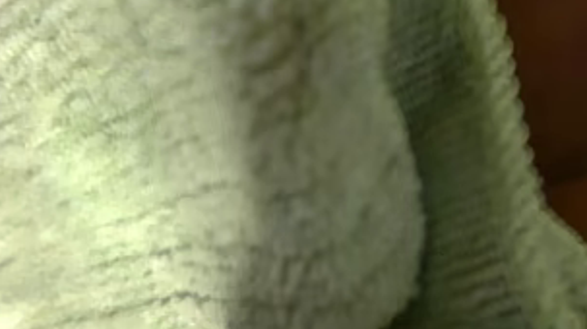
The range offset of the surface at [47, 93] beyond the surface at [260, 22] is 1.1 inches.
The real-world distance between the surface at [564, 28] and the surface at [260, 22] is approximately 1.7 inches.
The distance from the surface at [278, 320] to the surface at [479, 76] is 1.9 inches.
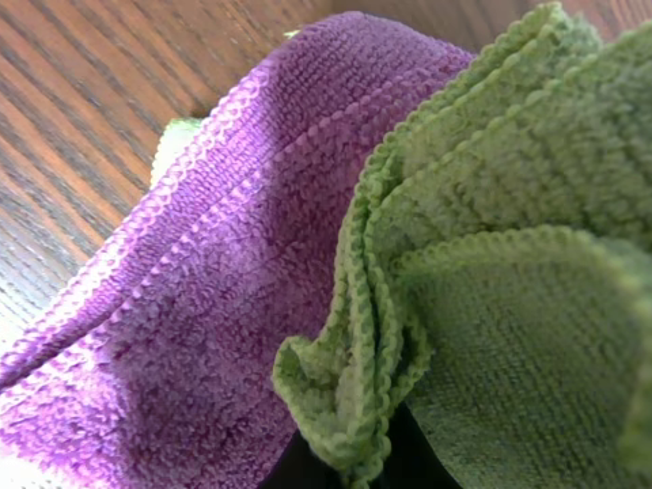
The real-world distance between the surface at [155, 239] and the surface at [163, 30] is approximately 3.0 inches.
The distance from the surface at [35, 151] to the surface at [67, 223] is 1.0 inches.
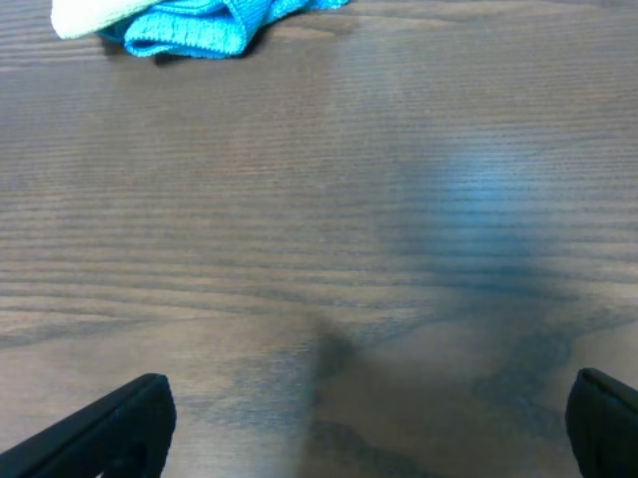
The real-world distance between the surface at [279, 368] and the surface at [336, 259] is approximately 2.1 inches.
The distance from the surface at [394, 424] to the surface at [266, 80] is 8.0 inches.
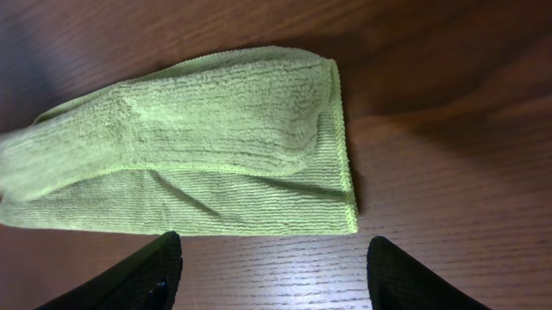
The real-world distance between the surface at [488, 252] and the surface at [379, 108] is approximately 3.6 inches.
The distance from the surface at [128, 197] to the surface at [166, 142] is 2.4 inches.
